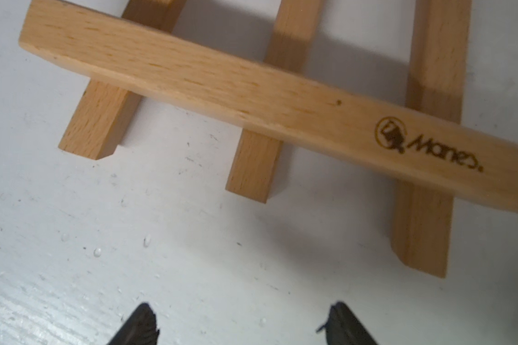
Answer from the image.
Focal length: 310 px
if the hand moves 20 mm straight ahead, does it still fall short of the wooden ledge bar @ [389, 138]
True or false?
True.

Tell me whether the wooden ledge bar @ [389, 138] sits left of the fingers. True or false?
False.

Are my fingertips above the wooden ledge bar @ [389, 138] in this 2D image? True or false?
False.

